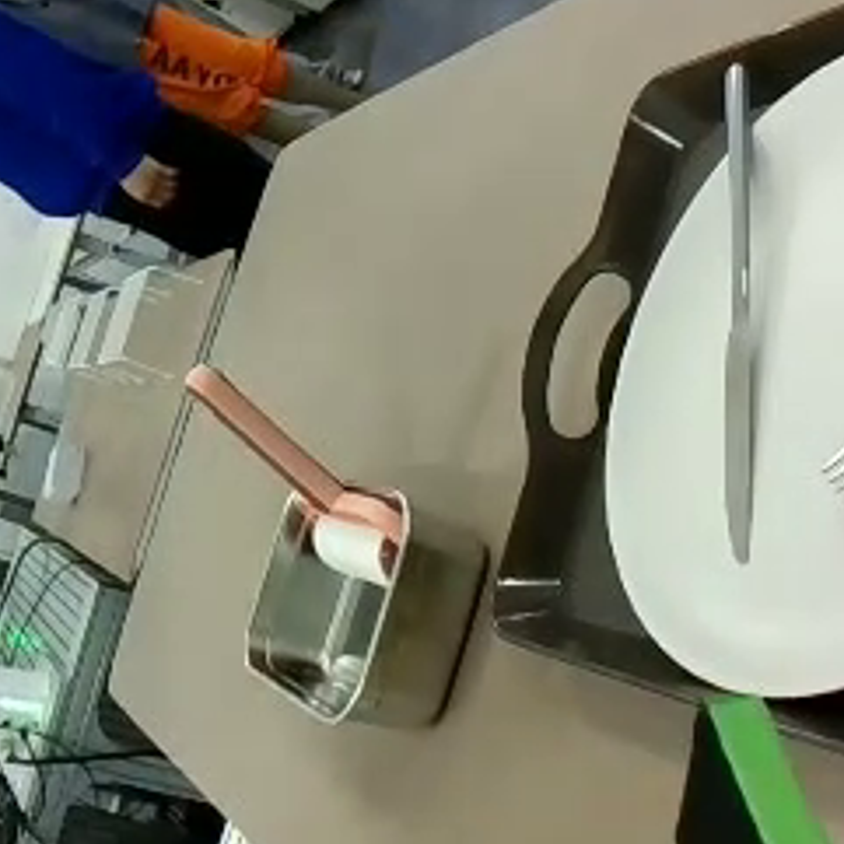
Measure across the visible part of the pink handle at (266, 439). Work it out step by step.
Actual size ≈ 10.9 cm
Opposite edges: (191, 371), (336, 503)
Size in pixels = √((336 - 191)² + (503 - 371)²) = 196 px
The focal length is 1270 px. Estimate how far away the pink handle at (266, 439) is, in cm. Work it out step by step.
Depth = focal length × actual size / size in pixels = 1270 × 10.9 / 196 = 70.6 cm
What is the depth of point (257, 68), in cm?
331.5
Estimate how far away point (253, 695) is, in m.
0.895
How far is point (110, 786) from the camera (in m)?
2.305
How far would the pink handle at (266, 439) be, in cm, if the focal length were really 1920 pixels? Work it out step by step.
Depth = focal length × actual size / size in pixels = 1920 × 10.9 / 196 = 106.8 cm
